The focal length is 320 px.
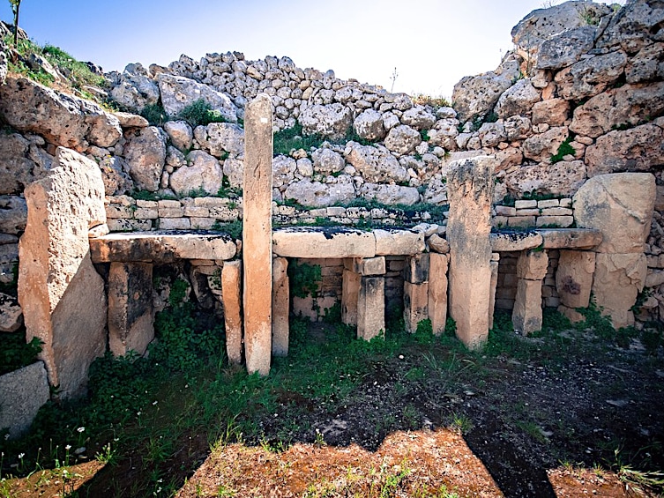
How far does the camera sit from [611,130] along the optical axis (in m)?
6.51

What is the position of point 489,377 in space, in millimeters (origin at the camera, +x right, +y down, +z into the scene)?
(2483, 2015, 4860)

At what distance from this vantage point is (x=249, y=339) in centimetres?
484

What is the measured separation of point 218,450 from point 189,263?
324 centimetres

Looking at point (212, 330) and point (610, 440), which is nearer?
point (610, 440)

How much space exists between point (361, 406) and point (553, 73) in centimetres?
839

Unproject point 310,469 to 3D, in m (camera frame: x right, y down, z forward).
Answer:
(-0.21, 2.29, 3.31)

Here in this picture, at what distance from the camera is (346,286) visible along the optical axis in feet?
20.9

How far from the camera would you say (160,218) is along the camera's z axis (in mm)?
6242

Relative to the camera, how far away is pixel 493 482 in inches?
122

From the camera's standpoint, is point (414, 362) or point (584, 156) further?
point (584, 156)

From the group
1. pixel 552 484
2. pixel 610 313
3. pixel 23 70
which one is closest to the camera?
pixel 552 484

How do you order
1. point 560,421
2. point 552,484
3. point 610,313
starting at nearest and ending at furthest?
point 552,484
point 560,421
point 610,313

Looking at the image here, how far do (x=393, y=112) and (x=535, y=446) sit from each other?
7.85m

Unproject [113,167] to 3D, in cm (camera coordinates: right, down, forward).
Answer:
(-408, -154, 611)

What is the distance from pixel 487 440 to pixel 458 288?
8.93 ft

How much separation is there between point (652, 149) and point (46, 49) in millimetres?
12306

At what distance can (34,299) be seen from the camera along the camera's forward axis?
3.79 metres

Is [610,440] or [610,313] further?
[610,313]

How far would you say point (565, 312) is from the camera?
6636 mm

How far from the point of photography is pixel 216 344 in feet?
17.5

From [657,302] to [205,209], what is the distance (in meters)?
9.27

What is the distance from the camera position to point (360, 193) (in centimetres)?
792
